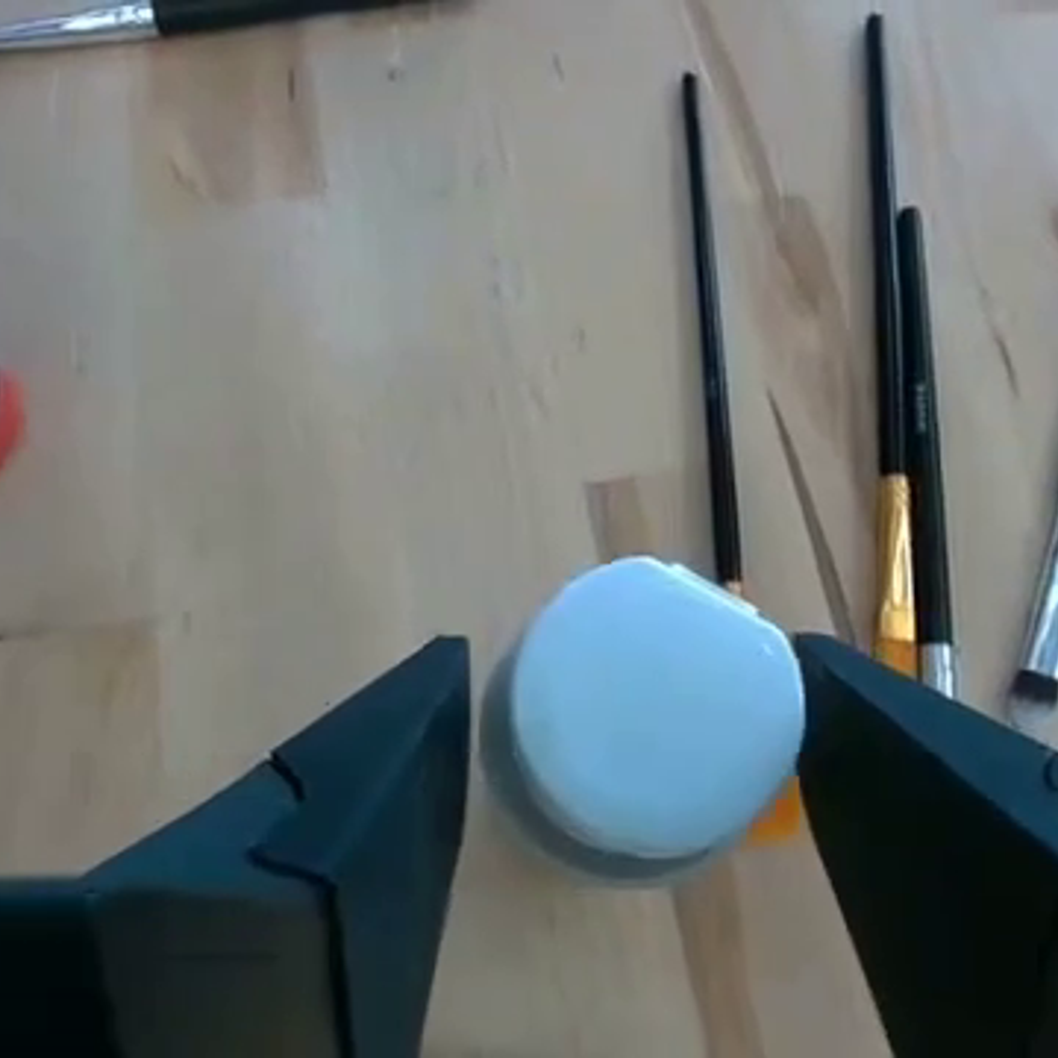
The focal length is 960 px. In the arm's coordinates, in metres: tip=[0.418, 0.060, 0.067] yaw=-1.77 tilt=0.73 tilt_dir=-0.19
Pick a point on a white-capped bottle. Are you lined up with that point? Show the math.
White-capped bottle: pixel (648, 715)
Spot straight below the gripper: (650, 685)
Offset right in the picture: about -0.003 m
Offset up in the picture: about -0.008 m
Picture right, in the arm's axes = (cos(yaw), sin(yaw)) = (cos(-1.77), sin(-1.77)) = (-0.198, -0.980)
Picture up, in the arm's axes = (-sin(yaw), cos(yaw)) = (0.980, -0.198)
Move = offset right * picture right + offset up * picture up = -0.003 * (-0.198, -0.980) + (-0.008) * (0.980, -0.198) = (-0.007, 0.005) m
New position = tip + move = (0.418, 0.060) + (-0.007, 0.005) = (0.411, 0.065) m
Distance to move = sqrt((-0.007)^2 + 0.005^2) = 0.009 m
Lined up (within 0.02 m)? 0.009 < 0.02, so yes
